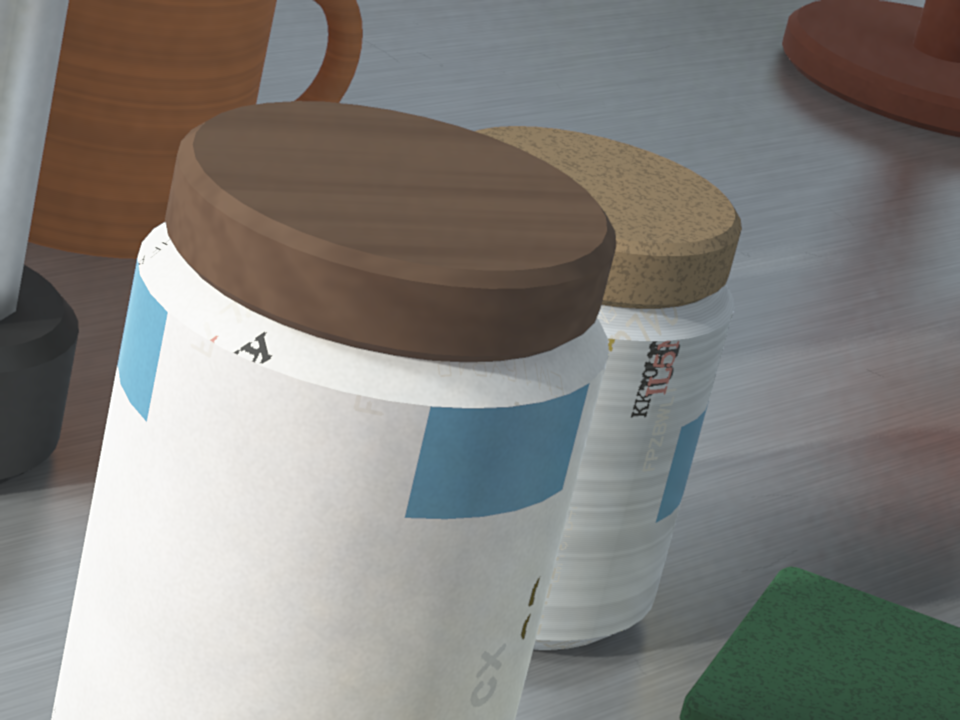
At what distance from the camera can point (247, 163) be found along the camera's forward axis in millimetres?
462

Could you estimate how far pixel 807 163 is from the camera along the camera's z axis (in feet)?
3.304

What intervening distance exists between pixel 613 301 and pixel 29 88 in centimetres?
13.3

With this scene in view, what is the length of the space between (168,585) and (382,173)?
0.071m

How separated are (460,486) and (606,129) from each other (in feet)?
1.808

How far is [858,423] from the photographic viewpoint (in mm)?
815

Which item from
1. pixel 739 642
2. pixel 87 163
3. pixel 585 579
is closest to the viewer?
pixel 739 642

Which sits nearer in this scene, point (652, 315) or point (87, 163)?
point (652, 315)

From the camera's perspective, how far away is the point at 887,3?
3.804ft

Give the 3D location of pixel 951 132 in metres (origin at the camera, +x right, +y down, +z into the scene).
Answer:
(0.166, -0.080, 1.068)

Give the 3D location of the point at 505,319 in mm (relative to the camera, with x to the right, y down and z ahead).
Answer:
(4, -6, 446)

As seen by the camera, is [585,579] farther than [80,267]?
No

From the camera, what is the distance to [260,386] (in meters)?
0.446

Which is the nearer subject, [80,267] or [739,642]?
[739,642]

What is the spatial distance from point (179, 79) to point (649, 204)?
0.628 feet

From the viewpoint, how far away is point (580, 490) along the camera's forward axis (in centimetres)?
63.8

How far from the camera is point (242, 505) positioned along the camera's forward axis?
45.3 centimetres

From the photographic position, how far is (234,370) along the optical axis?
1.467ft

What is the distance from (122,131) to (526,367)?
1.171ft

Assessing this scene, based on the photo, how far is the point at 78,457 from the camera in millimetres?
697

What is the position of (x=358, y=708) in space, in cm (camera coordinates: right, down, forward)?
(-1.9, 5.3, 46.5)

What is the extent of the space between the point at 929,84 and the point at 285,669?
2.151ft

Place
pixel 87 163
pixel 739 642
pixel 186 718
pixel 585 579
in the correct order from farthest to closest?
pixel 87 163
pixel 585 579
pixel 739 642
pixel 186 718
